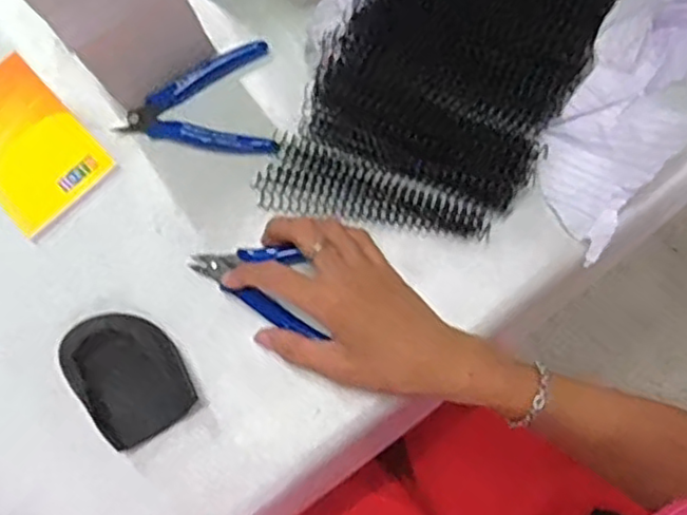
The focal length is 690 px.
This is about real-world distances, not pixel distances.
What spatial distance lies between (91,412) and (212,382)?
0.076 m

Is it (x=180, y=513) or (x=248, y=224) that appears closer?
(x=180, y=513)

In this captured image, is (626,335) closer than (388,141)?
No

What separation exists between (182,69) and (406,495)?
1.357 ft

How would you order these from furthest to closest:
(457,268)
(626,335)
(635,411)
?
(626,335) > (457,268) > (635,411)

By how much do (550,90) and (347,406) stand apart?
25.3 cm

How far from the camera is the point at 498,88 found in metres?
0.466

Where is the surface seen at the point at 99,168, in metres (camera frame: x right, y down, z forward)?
(-0.174, -0.063, 0.511)

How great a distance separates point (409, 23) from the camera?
0.473 meters

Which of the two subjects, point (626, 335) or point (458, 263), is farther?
point (626, 335)

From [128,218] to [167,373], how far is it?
119mm

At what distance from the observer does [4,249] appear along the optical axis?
0.499m

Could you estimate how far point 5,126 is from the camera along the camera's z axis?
525 millimetres

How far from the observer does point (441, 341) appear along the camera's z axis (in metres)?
0.419

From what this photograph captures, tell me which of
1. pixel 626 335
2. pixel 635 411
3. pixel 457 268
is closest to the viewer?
pixel 635 411

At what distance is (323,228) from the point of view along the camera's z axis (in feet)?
1.463

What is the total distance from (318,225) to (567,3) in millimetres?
231

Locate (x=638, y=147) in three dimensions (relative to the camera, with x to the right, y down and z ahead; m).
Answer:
(0.195, -0.073, 0.446)

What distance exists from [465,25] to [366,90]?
0.082 metres

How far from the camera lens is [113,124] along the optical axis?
52.5cm

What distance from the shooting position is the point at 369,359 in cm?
41.1

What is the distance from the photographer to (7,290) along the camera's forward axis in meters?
0.488

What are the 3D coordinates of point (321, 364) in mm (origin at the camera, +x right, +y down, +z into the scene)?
(-14, 67, 430)
